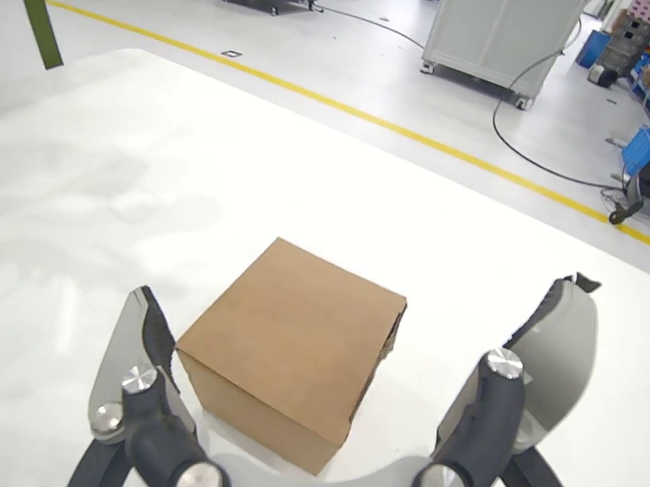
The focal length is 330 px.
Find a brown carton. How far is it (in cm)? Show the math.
Location: (284, 354)
Edge pixels: (207, 310), (365, 389)
Span in pixels = sqrt((365 - 207)^2 + (389 - 310)^2) = 177 px
Real span: about 7.7 cm
Depth = focal length * real span / span in pixels = 330 * 7.7 / 177 = 14.4 cm
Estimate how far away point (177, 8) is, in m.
2.972
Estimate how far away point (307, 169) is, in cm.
37.1
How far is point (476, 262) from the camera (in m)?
0.318
